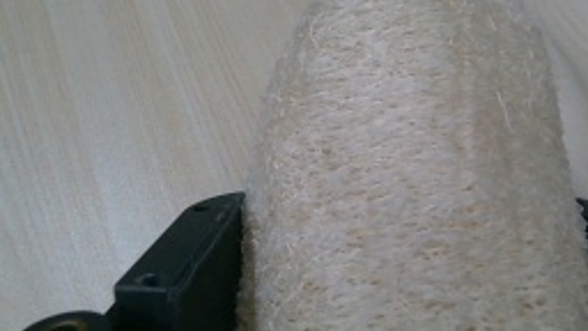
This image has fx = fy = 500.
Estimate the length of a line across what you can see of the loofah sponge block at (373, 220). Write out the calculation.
Actual size ≈ 5.7 cm
Edge pixels: (246, 220), (579, 220)
Apparent size = 579 − 246 = 333 px
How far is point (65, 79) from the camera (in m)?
0.170
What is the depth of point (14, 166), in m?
0.156
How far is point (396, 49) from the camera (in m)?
0.088
